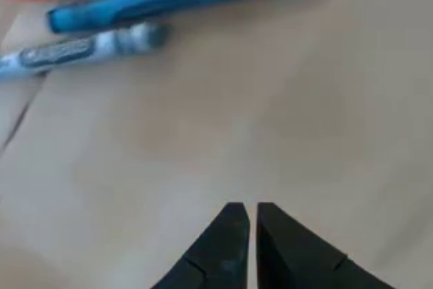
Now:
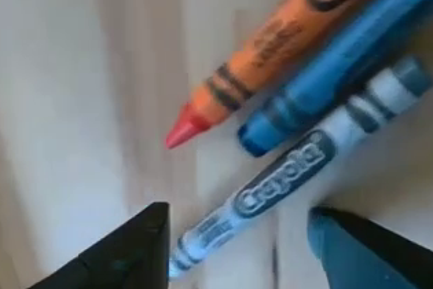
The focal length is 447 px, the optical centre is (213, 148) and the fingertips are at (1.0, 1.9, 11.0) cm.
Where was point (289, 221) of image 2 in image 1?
[46, 93]
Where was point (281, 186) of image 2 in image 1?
[54, 54]
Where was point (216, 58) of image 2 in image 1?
out of view
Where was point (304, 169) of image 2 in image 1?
[73, 52]
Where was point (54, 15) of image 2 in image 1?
out of view
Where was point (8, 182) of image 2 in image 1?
out of view
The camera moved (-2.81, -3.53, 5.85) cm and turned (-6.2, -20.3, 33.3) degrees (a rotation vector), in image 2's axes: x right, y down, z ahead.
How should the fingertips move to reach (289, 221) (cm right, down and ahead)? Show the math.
Match in image 1: (46, 93)
Lens distortion: small
Without the rotation = (46, 93) rotated by (6.2, 20.3, -33.3) degrees = (187, 103)
Shift in y = 103 - 221 = -118 px
Pixels from centre = 103 - 148 = -45 px
Depth = (focal length · move down - pixels from centre · move ahead) / shift = (447 · (-3.53) - (-45) · 5.85) / (-118) = (-1577.91 - (-263.25)) / (-118) = -1314.66 / (-118) = 11.1 cm
Right of the camera = (x - centre x) · depth / focal length = (289 - 213) · 11.1 / 447 = 1.9 cm
Down from the camera = (y - centre y) · depth / focal length = (221 - 148) · 11.1 / 447 = 1.8 cm
Offset = (right, down, depth) - fingertips = (1.9, 1.8, 11.1) - (1.0, 1.9, 11.0) = (0.9, -0.1, 0.1) cm
Between the fingers? yes
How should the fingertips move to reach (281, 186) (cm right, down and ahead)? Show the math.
Match in image 1: (54, 54)
Lens distortion: small
Without the rotation = (54, 54) rotated by (6.2, 20.3, -33.3) degrees = (172, 68)
Shift in y = 68 - 186 = -118 px
Pixels from centre = 68 - 148 = -80 px
Depth = (focal length · move down - pixels from centre · move ahead) / shift = (447 · (-3.53) - (-80) · 5.85) / (-118) = (-1577.91 - (-468)) / (-118) = -1109.91 / (-118) = 9.4 cm
Right of the camera = (x - centre x) · depth / focal length = (281 - 213) · 9.4 / 447 = 1.4 cm
Down from the camera = (y - centre y) · depth / focal length = (186 - 148) · 9.4 / 447 = 0.8 cm
Offset = (right, down, depth) - fingertips = (1.4, 0.8, 9.4) - (1.0, 1.9, 11.0) = (0.4, -1.1, -1.6) cm
Between the fingers? maybe
